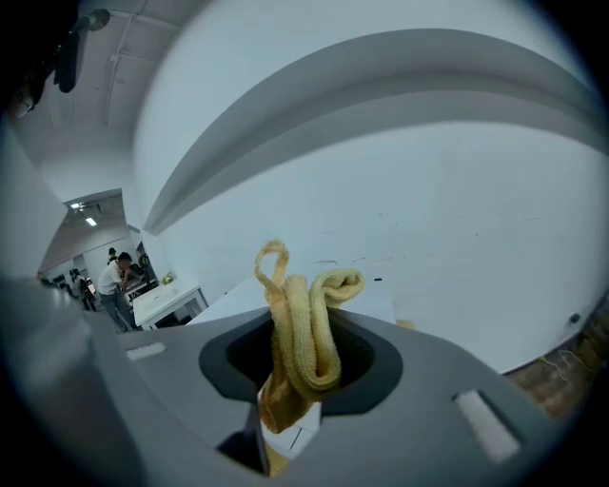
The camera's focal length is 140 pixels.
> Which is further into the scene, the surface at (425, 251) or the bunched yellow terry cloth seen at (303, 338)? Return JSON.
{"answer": "surface at (425, 251)"}
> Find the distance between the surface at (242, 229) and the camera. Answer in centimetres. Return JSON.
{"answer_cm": 60.7}
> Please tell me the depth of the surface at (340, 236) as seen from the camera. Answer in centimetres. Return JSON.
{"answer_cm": 42.8}
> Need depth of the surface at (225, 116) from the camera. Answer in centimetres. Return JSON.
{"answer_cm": 31.1}
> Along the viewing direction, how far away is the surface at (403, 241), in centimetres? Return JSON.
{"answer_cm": 35.1}
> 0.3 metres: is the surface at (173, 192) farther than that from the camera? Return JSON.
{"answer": true}
